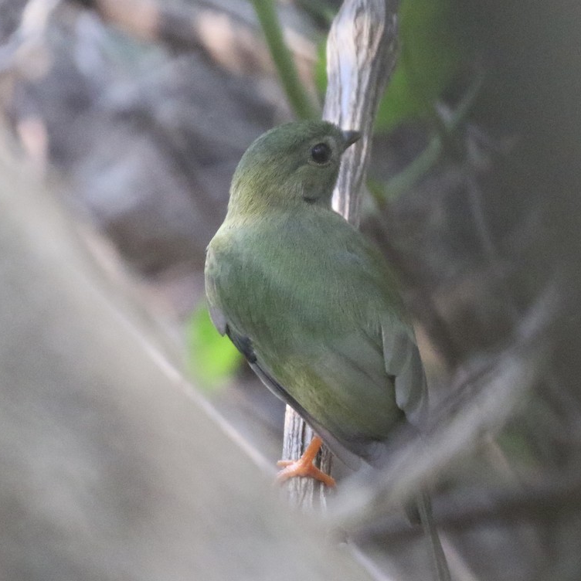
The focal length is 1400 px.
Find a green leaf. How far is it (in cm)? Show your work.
Location: (209, 351)
Opposite edges: (195, 307), (220, 385)
Size in pixels = √((220 − 195)² + (385 − 307)²) = 82 px
True size ≈ 2.3 cm
Depth = focal length × true size / size in pixels = 1400 × 2.3 / 82 = 39.3 cm
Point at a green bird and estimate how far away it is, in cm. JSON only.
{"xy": [316, 302], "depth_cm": 32.7}
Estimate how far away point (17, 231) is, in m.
0.23
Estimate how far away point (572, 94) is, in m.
0.18
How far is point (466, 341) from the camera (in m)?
0.44
